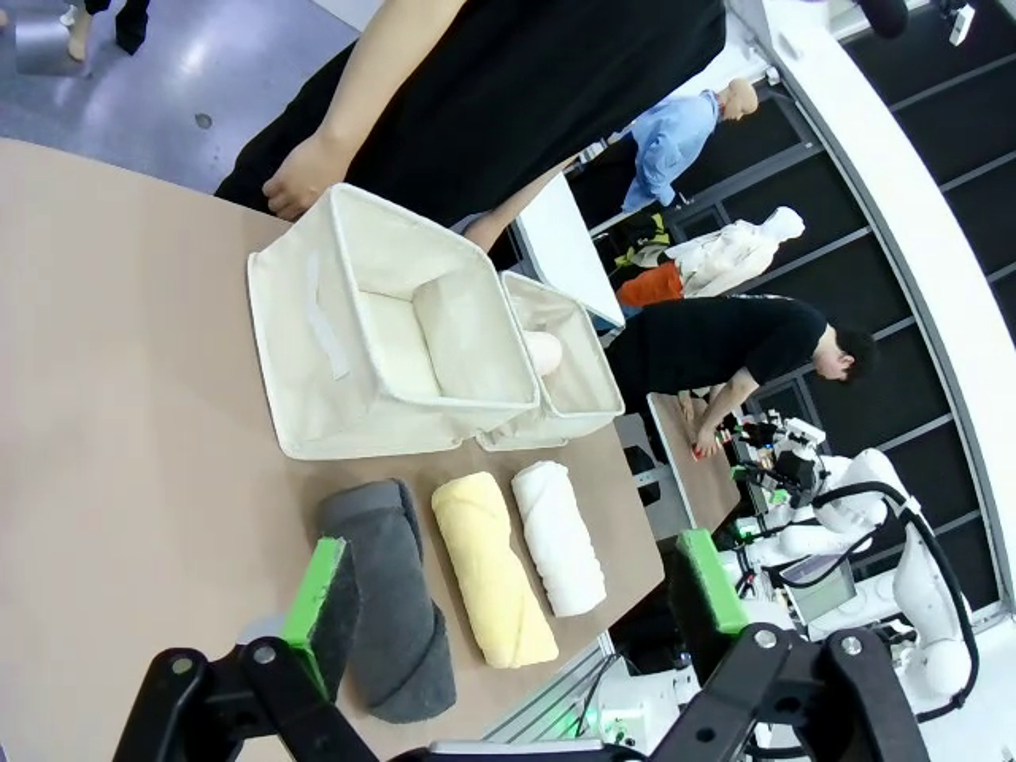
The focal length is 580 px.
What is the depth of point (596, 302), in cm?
158.0
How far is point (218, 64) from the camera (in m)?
1.705
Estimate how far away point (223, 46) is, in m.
1.757
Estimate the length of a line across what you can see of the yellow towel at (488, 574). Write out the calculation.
Physical size ≈ 7.0 cm
Opposite edges: (460, 585), (521, 563)
Size in the image = sqrt((521 - 460)^2 + (585 - 563)^2) = 65 px
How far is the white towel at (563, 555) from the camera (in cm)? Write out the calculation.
Physical size ≈ 21.3 cm
Opposite edges: (533, 466), (583, 613)
Size in the image = sqrt((583 - 533)^2 + (613 - 466)^2) = 155 px
Distance = focal length * physical size / size in the image = 580 * 21.3 / 155 = 79.7 cm
